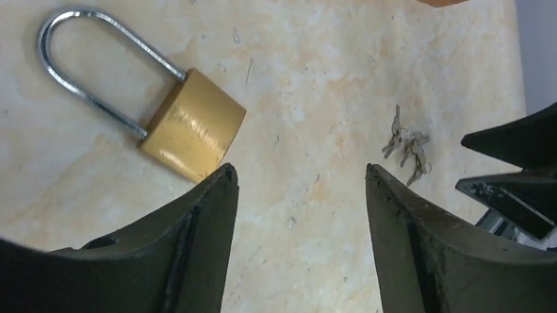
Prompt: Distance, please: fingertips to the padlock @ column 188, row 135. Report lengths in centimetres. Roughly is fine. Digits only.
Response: 9

